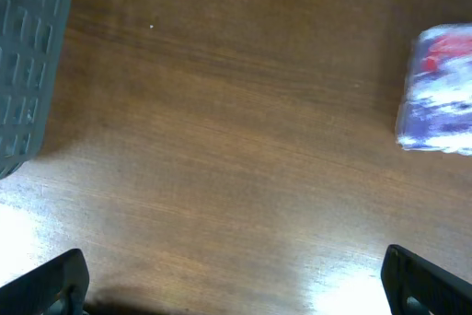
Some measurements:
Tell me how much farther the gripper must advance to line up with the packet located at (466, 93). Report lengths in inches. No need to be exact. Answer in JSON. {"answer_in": 9}
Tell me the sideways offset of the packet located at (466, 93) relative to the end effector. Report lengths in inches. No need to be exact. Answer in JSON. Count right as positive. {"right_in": 9}
